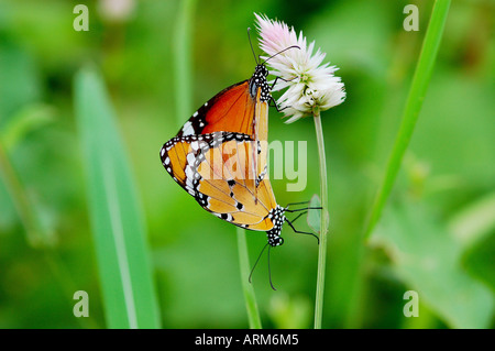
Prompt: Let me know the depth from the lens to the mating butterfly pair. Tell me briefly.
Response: Roughly 27.5 cm from the viewpoint.

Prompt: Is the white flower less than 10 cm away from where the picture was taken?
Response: No.

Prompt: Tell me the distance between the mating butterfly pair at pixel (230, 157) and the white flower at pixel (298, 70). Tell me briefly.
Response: About 4.9 cm, straight-line.

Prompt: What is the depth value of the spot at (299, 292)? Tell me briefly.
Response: Depth: 44.6 cm.

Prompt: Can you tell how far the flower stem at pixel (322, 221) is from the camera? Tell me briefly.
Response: Around 24.6 cm.

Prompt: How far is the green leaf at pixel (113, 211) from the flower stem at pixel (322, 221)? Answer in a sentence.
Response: The distance is about 12.3 cm.

